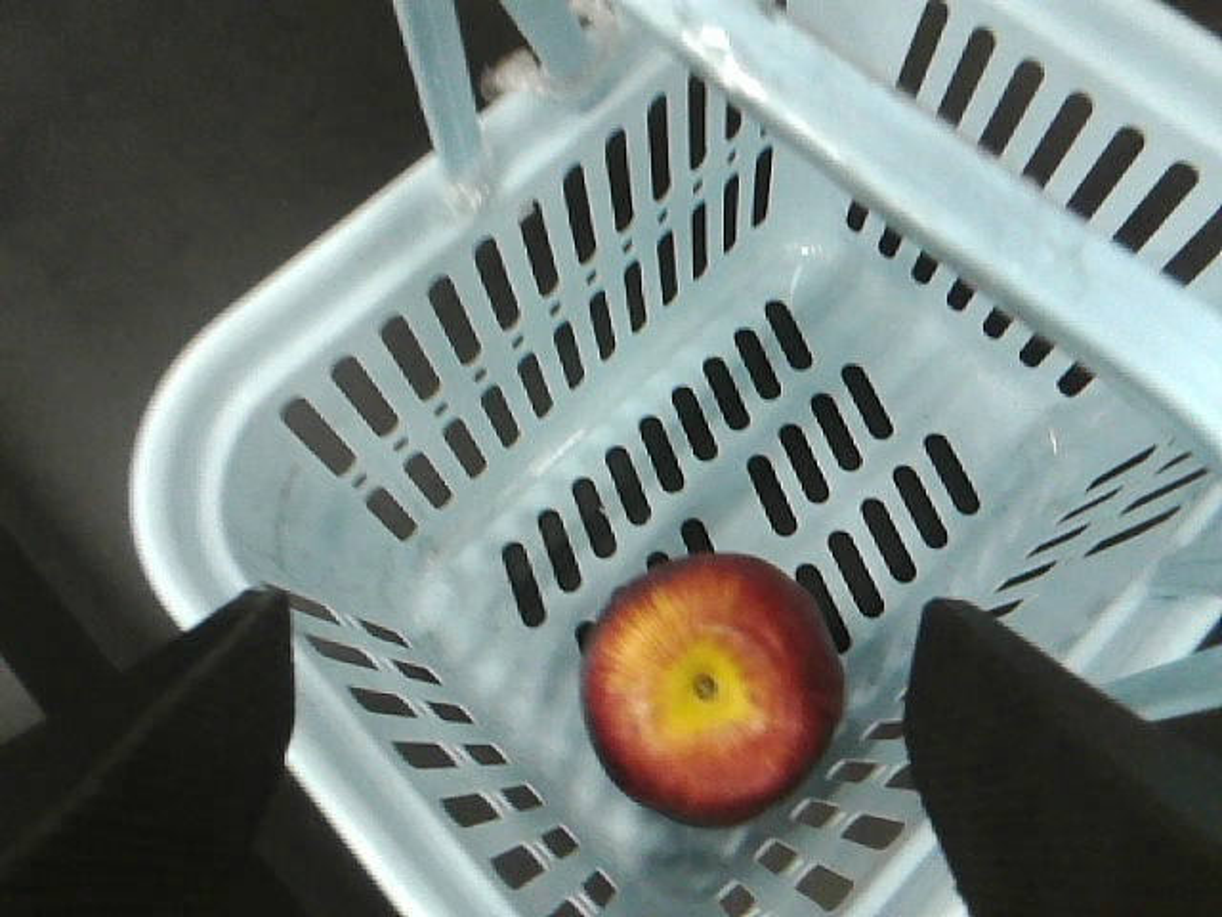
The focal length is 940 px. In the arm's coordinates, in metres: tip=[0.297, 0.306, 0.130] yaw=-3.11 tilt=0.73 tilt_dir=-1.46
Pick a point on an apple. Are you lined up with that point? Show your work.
Apple: at (711, 667)
Where the gripper would land if lowered vertically: (647, 729)
Offset right in the picture ≈ 0.019 m
Offset up in the picture ≈ 0.017 m
Picture right, in the arm's axes = (cos(yaw), sin(yaw)) = (cos(-3.11), sin(-3.11)) = (-1.000, -0.032)
Picture up, in the arm's axes = (-sin(yaw), cos(yaw)) = (0.032, -1.000)
Move = offset right · picture right + offset up · picture up = 0.019 · (-1.000, -0.032) + 0.017 · (0.032, -1.000) = (-0.018, -0.018) m
Goal = tip + move = (0.297, 0.306) + (-0.018, -0.018) = (0.279, 0.288) m
Length of the move = √((-0.018)² + (-0.018)²) = 0.025 m
Lined up (within 0.02 m)? 0.025 ≥ 0.02, so no
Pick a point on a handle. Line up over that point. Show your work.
Handle: at (1066, 281)
Where the gripper would land if lowered vertically: (647, 729)
Offset right in the picture ≈ 0.063 m
Offset up in the picture ≈ 0.054 m
Picture right, in the arm's axes = (cos(yaw), sin(yaw)) = (cos(-3.11), sin(-3.11)) = (-1.000, -0.032)
Picture up, in the arm's axes = (-sin(yaw), cos(yaw)) = (0.032, -1.000)
Move = offset right · picture right + offset up · picture up = 0.063 · (-1.000, -0.032) + 0.054 · (0.032, -1.000) = (-0.061, -0.056) m
Goal = tip + move = (0.297, 0.306) + (-0.061, -0.056) = (0.236, 0.250) m
Length of the move = √((-0.061)² + (-0.056)²) = 0.083 m
Already lined up (within 0.02 m)? 0.083 ≥ 0.02, so no
